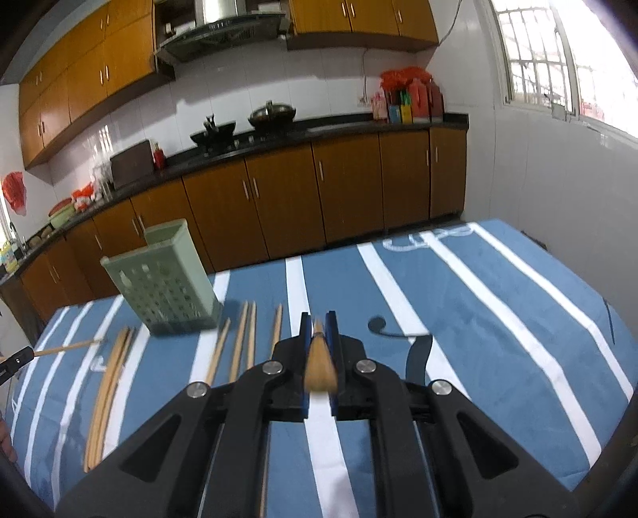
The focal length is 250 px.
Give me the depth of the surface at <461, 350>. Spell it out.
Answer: twenty-three centimetres
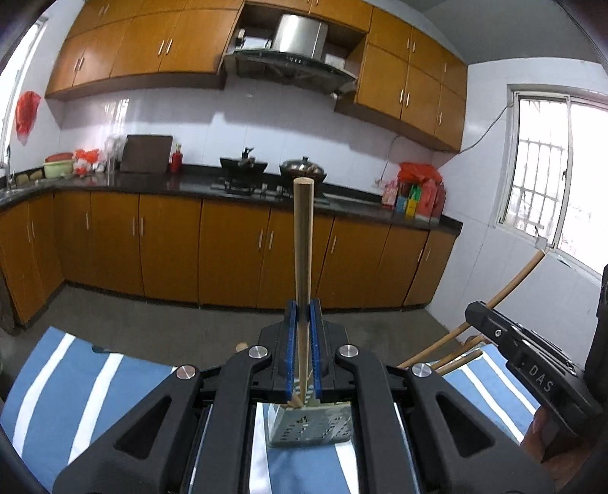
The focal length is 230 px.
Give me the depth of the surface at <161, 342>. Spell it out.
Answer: one hundred five centimetres
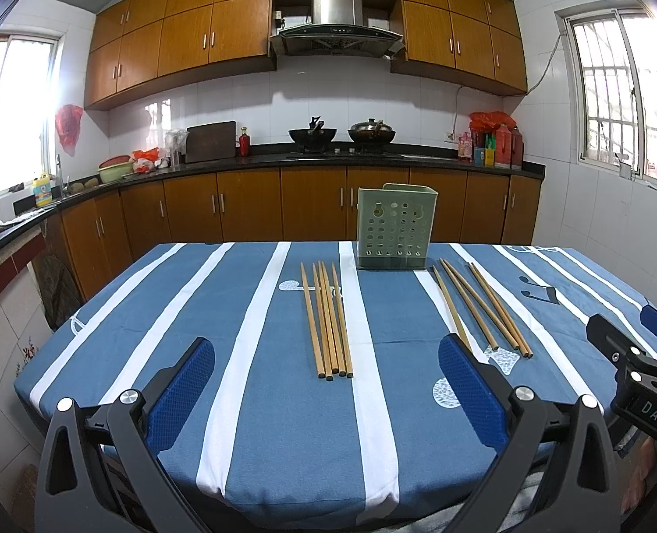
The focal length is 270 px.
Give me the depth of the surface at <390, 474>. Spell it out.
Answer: sixteen centimetres
